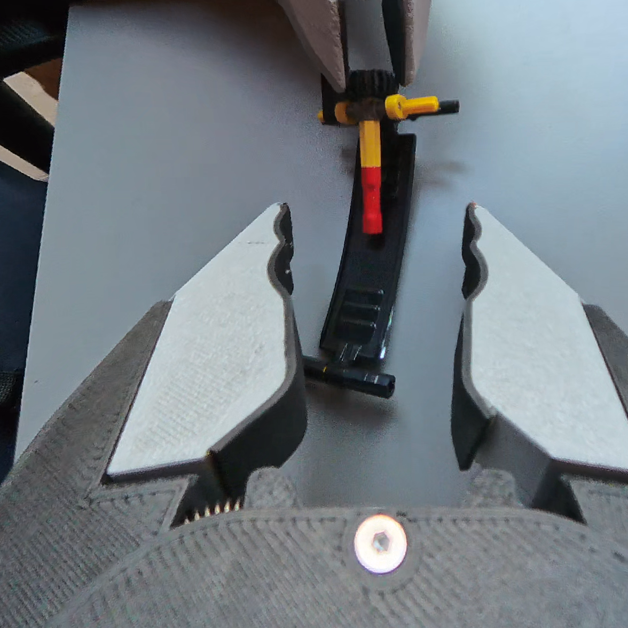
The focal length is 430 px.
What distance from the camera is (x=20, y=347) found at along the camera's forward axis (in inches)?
10.02

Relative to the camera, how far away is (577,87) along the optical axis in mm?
140

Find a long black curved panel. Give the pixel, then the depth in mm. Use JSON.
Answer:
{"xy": [368, 268], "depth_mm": 154}

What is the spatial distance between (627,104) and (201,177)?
7.09 inches

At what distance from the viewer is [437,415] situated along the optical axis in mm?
143

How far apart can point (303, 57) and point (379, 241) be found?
10.8cm

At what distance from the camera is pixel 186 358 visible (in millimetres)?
85

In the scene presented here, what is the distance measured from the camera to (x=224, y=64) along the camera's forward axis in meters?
0.211

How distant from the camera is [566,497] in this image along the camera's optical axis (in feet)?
0.198

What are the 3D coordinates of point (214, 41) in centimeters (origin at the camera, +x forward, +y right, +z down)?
(21.7, -5.1, -14.4)

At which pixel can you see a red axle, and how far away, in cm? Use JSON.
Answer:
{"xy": [371, 199], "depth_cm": 14.5}

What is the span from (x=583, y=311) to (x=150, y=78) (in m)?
0.239

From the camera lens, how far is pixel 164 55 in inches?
9.01

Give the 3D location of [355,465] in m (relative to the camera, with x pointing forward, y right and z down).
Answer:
(0.151, 0.016, 0.048)

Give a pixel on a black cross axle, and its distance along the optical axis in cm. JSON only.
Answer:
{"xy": [349, 376], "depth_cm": 14.4}

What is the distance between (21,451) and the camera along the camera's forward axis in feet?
0.677

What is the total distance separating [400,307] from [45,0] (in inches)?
11.55
